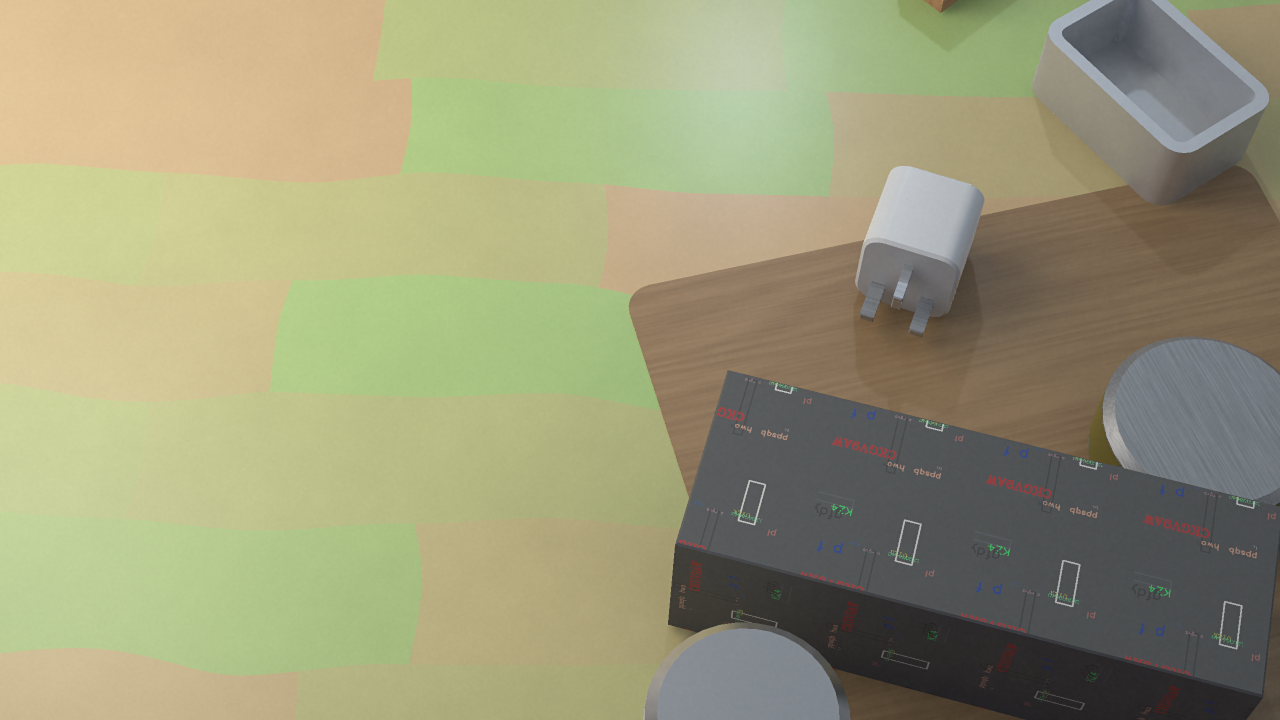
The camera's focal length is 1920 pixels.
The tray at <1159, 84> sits 91 cm from the camera.
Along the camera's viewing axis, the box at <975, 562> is 70 cm out.
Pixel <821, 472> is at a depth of 72 cm.
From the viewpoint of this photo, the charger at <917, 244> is 81 cm away.
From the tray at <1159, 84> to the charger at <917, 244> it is 19 cm.
